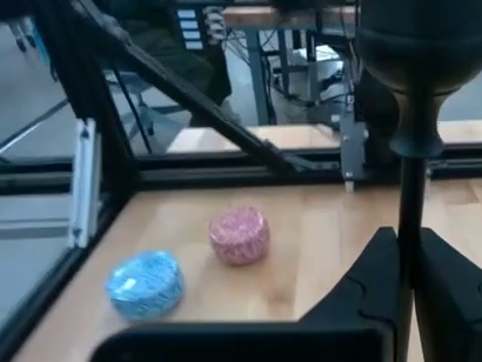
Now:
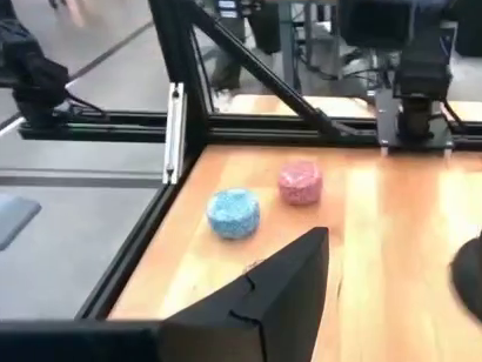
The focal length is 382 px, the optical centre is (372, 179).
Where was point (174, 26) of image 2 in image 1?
[71, 51]
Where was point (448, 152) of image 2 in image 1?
[427, 182]
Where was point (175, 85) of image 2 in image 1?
[84, 122]
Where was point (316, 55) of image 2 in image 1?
[293, 83]
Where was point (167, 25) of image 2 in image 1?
[62, 50]
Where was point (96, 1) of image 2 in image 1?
hidden
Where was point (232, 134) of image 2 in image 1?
[165, 178]
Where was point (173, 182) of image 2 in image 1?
[81, 245]
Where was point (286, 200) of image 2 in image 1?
[221, 260]
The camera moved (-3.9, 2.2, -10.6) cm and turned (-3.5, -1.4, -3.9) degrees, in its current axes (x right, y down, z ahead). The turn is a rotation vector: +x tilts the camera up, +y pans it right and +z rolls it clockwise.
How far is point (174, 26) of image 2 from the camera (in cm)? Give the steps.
In image 1: (71, 51)
Lens distortion: small
With the camera's turn undone = (71, 51) rotated by (3.5, 1.4, 3.9) degrees = (89, 7)
Disparity in x = 89 - 174 = -85 px
Pixels from centre = 89 - 372 = -283 px
Depth = (focal length · move right - pixels from centre · move ahead) / disparity = (382 · (-3.9) - (-283) · (-10.6)) / (-85) = (-1489.8 - 2999.8) / (-85) = -4489.6 / (-85) = 52.8 cm
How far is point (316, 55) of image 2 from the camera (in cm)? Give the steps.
In image 1: (293, 83)
Lens distortion: small
With the camera's turn undone = (293, 83) rotated by (3.5, 1.4, 3.9) degrees = (309, 53)
Disparity in x = 309 - 316 = -7 px, too small to triangulate
Estimated depth ≈ 283.6 cm
